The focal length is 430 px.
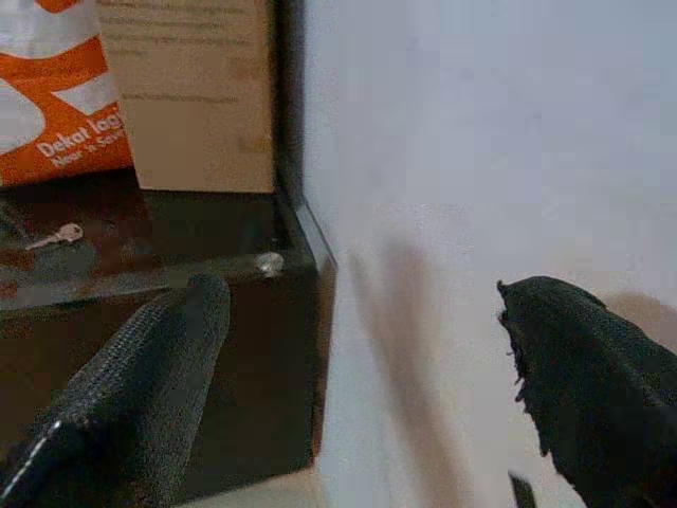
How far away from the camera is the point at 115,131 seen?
53.5 centimetres

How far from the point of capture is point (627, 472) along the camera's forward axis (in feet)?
0.207

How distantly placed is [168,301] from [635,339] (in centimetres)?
8.0

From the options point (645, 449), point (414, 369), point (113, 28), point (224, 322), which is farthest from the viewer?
point (113, 28)

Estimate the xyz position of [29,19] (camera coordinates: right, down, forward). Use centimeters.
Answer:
(-32.4, -24.0, 44.9)

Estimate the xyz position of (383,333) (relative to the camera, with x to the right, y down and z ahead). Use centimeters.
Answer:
(3.5, 6.7, 34.0)

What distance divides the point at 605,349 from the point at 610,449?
0.60 inches

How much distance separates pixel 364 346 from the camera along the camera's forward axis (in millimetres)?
396

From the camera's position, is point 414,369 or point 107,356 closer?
point 107,356

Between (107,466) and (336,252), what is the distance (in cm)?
37.9

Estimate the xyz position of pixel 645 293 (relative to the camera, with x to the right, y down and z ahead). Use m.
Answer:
(0.079, 0.011, 0.109)

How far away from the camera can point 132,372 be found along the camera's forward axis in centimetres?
6.2

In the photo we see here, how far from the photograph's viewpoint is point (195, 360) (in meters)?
0.075

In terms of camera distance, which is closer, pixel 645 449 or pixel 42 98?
pixel 645 449

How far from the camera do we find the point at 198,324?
0.078 metres

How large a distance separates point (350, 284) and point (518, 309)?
31.4cm

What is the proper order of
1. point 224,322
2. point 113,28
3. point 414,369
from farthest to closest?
point 113,28
point 414,369
point 224,322

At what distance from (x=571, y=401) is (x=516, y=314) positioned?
22 millimetres

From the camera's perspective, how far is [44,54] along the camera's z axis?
0.471 meters

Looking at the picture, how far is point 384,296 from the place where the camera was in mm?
323

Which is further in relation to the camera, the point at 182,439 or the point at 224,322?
the point at 224,322

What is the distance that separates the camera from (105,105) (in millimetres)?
516

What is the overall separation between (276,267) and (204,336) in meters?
0.356
